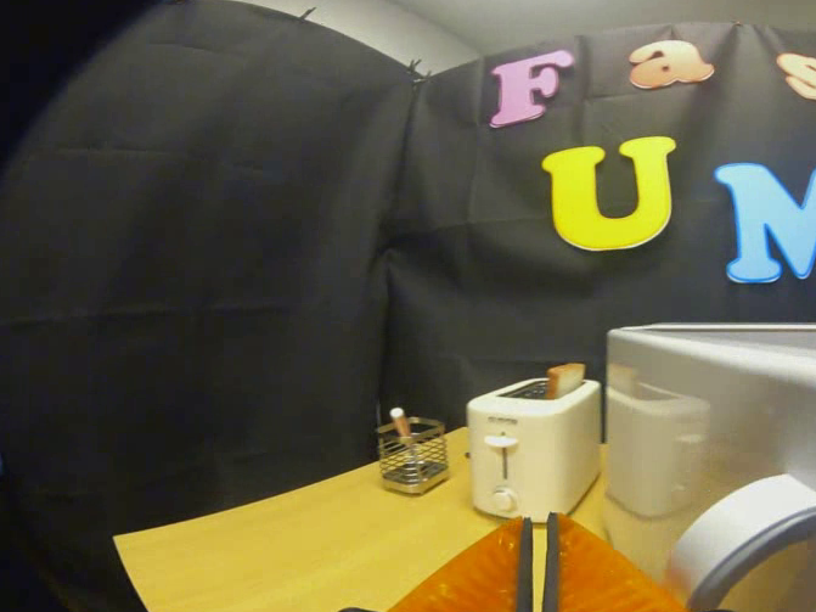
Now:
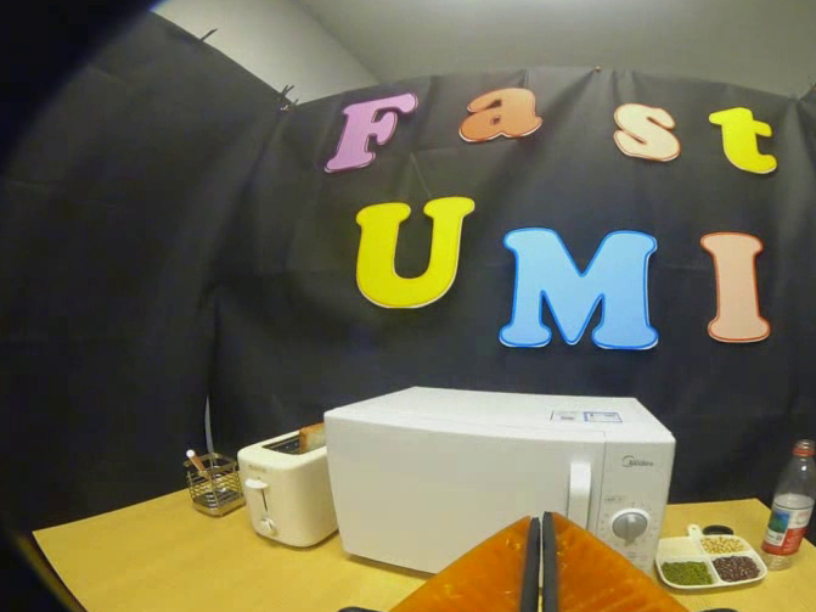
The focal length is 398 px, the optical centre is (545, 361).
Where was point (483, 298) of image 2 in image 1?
[698, 237]
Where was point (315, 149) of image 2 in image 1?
[472, 107]
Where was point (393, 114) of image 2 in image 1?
[551, 70]
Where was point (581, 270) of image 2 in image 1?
[799, 203]
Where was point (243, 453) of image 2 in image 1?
[477, 404]
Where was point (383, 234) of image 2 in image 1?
[578, 177]
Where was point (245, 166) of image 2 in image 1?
[393, 130]
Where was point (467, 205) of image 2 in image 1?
[667, 143]
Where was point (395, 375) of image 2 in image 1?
[618, 322]
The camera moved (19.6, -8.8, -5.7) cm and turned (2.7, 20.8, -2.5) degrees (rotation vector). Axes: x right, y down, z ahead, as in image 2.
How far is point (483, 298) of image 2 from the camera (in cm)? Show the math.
In image 1: (698, 237)
Lens distortion: too large to triangulate
Depth ≈ 86.9 cm
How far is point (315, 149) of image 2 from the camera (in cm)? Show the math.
In image 1: (472, 107)
Lens distortion: too large to triangulate
Depth ≈ 89.8 cm
